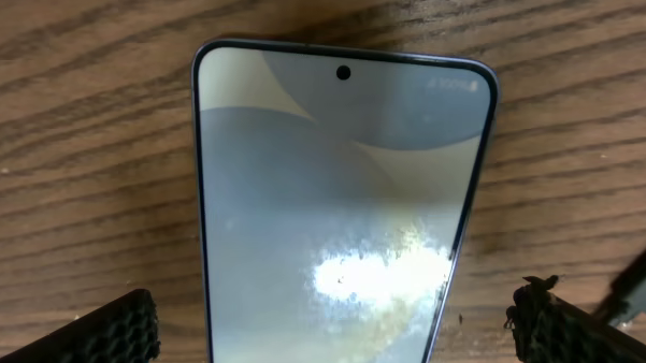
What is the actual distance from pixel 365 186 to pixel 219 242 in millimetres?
47

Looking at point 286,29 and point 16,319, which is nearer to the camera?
point 286,29

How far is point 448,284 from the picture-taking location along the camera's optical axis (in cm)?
10.7

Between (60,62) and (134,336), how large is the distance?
0.076 meters

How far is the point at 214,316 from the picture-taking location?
0.116 meters

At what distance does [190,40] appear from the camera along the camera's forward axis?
0.091 metres

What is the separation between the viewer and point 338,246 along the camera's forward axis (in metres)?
0.102

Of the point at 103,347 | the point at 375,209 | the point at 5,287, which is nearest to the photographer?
the point at 103,347

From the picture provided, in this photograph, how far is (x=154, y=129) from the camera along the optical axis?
0.101 meters

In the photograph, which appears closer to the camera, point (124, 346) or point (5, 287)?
point (124, 346)

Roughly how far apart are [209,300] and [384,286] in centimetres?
5.7

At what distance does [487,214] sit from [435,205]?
2.1cm

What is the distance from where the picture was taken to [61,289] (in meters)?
0.125

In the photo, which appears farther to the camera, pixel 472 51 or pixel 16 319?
pixel 16 319

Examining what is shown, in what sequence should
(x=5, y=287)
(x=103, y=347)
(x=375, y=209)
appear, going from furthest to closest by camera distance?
(x=5, y=287) → (x=375, y=209) → (x=103, y=347)

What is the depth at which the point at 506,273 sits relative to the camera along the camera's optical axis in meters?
0.111

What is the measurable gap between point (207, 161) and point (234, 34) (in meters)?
0.034

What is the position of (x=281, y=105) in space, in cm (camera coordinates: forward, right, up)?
(8.8, -1.1, 1.9)

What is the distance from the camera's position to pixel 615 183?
3.85 inches

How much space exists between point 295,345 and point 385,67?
3.64 inches

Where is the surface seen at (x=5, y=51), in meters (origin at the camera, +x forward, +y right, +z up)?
(0.095, -0.086, 0.035)

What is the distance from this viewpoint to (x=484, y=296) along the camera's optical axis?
0.115 meters

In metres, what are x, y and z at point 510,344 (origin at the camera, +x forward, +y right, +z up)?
(0.122, 0.066, -0.058)
